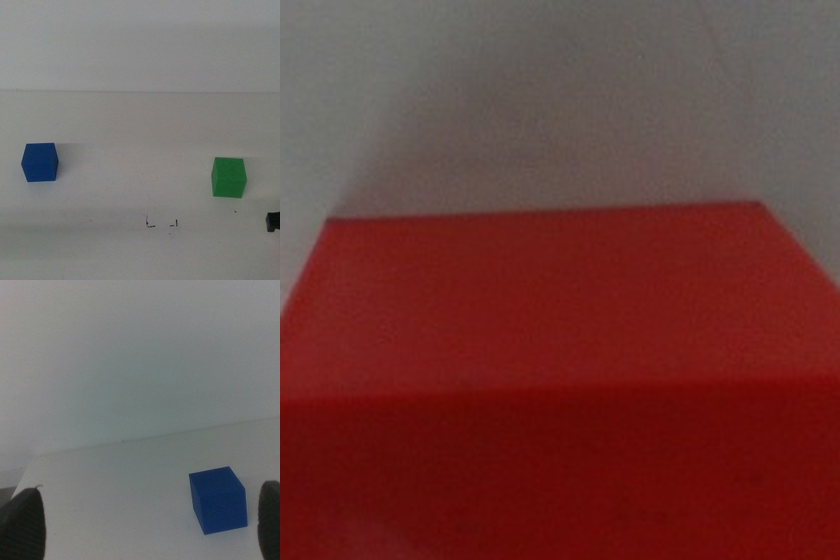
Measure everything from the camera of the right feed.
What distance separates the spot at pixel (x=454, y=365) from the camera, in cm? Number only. 10
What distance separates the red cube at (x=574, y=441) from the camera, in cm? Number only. 9
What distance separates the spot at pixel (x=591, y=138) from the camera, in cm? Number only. 14
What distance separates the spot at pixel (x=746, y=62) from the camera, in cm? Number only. 14
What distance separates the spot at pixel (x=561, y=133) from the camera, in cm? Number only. 14
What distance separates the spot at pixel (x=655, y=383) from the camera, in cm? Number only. 9
